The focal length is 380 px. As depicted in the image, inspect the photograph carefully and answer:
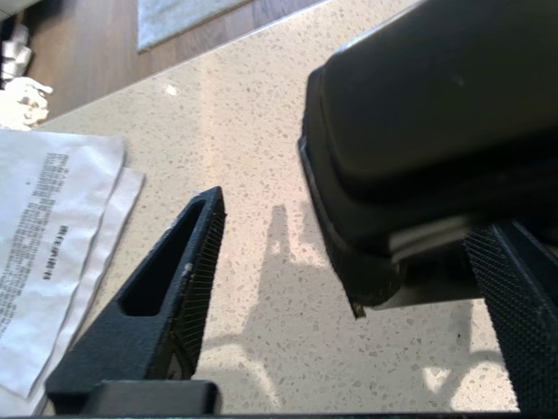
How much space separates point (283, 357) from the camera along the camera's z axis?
0.231 m

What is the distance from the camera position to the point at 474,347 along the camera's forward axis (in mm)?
189

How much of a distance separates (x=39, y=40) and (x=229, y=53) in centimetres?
256.3

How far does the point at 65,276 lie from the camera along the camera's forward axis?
12.89 inches

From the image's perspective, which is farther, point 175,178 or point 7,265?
point 7,265

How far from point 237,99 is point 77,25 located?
7.743 feet

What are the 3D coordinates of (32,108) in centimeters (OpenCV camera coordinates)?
(-130.5, -53.6, 207.5)

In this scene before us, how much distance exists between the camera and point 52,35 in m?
2.270

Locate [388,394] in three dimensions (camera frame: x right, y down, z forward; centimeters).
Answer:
(6.1, 10.2, 20.0)

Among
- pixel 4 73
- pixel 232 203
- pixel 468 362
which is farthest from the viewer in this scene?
pixel 4 73

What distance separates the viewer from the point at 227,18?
166.6 centimetres

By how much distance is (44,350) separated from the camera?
30.7 centimetres

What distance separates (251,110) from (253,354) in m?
0.184

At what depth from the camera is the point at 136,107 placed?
362mm

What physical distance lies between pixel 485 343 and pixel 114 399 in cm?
18.9

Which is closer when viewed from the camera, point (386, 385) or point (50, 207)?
point (386, 385)

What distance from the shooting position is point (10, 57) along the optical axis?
2295 millimetres

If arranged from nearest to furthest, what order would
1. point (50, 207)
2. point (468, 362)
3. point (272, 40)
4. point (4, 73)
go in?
point (468, 362), point (272, 40), point (50, 207), point (4, 73)

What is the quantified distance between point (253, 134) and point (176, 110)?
8.8cm

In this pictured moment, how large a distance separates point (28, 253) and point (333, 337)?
0.296 meters

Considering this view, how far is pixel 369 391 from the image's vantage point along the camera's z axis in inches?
8.05

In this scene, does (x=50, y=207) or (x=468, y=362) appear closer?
(x=468, y=362)

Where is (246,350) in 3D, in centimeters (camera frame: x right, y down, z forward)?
(-2.1, 9.1, 24.2)
